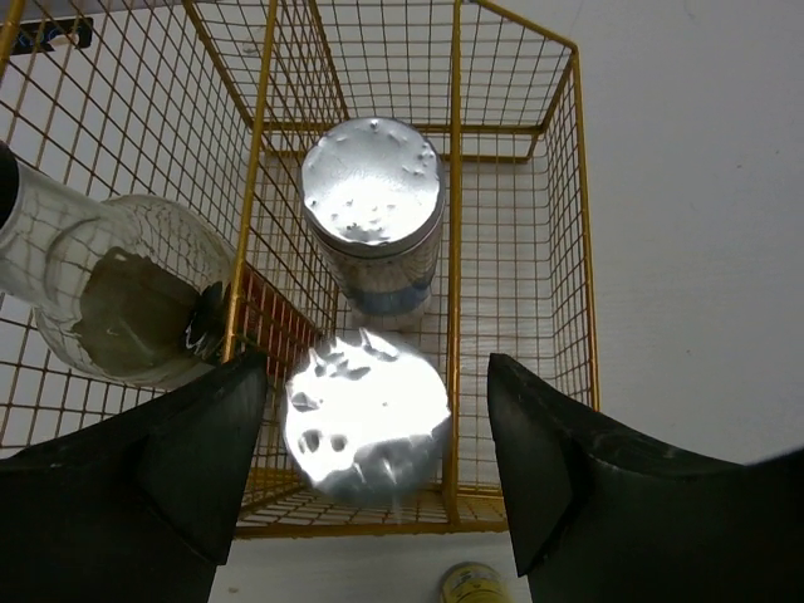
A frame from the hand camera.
If I wanted my jaws lined up with the silver-lidded jar at pixel (372, 175), how far would I slide sideways?
0.3 cm to the left
Question for the scene: gripper goes 16 cm ahead in its facing direction — is the silver-lidded jar at pixel (372, 175) still beyond it?
a) Yes b) No
b) No
